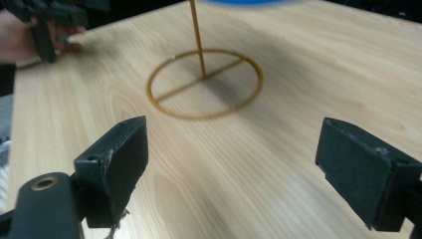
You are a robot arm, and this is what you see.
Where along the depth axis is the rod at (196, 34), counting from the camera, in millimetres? 258
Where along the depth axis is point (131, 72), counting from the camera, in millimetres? 333
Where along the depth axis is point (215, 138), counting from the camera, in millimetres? 224
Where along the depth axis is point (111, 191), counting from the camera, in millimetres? 66
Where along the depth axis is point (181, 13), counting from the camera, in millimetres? 499
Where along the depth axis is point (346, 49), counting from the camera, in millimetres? 324
